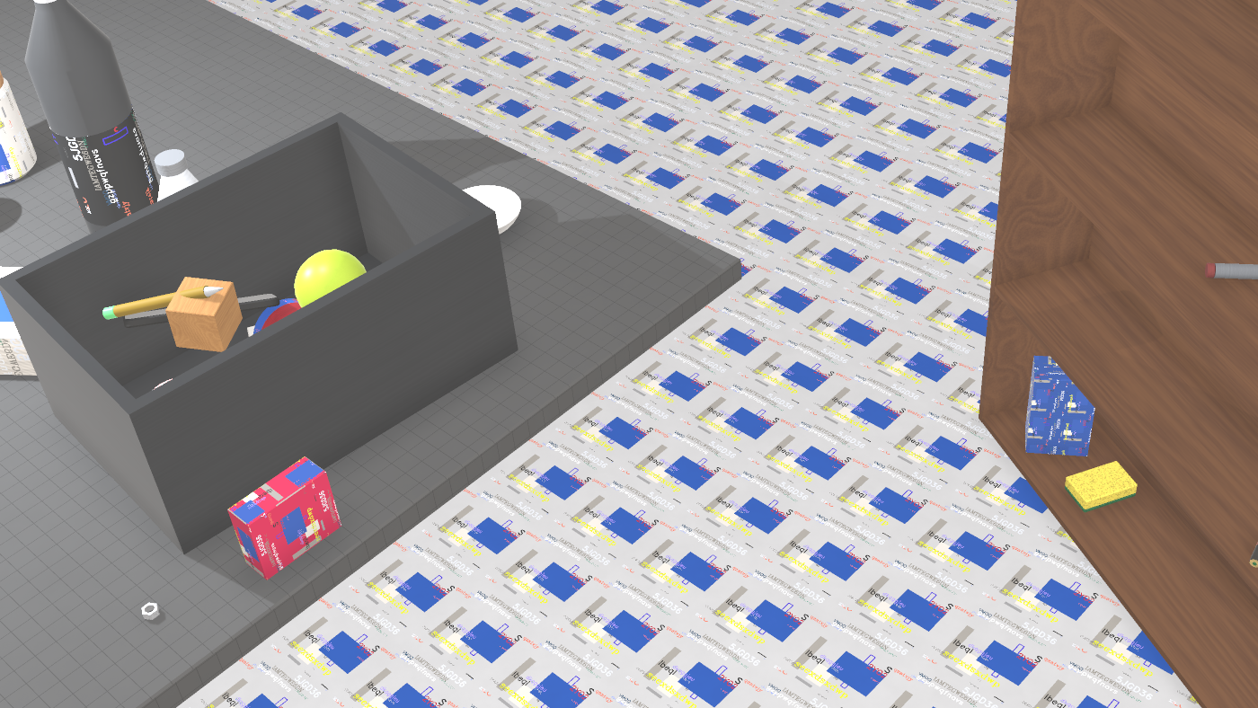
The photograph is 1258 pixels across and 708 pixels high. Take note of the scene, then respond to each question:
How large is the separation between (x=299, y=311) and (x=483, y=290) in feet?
0.65

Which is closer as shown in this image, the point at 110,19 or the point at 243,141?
the point at 243,141

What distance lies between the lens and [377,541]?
1.39 m

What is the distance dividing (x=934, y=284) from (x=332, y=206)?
152.9cm

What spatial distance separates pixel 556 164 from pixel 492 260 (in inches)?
72.47

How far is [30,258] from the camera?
174.3 centimetres

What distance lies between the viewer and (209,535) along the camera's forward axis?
1.39 meters

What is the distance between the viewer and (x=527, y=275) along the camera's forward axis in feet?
5.41

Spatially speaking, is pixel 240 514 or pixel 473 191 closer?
pixel 240 514

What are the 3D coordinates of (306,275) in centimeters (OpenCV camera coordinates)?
(-29.8, -7.3, 144.1)

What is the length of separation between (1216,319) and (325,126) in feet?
3.55

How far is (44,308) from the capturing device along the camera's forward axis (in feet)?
4.78

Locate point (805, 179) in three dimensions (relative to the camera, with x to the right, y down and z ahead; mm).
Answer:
(360, -356, 3175)

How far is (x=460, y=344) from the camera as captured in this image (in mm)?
1495

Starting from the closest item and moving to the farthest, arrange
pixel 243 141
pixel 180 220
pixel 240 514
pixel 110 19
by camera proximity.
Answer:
1. pixel 240 514
2. pixel 180 220
3. pixel 243 141
4. pixel 110 19

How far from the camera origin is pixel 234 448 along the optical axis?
1362 millimetres

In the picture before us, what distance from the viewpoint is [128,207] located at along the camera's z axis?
169.9 centimetres
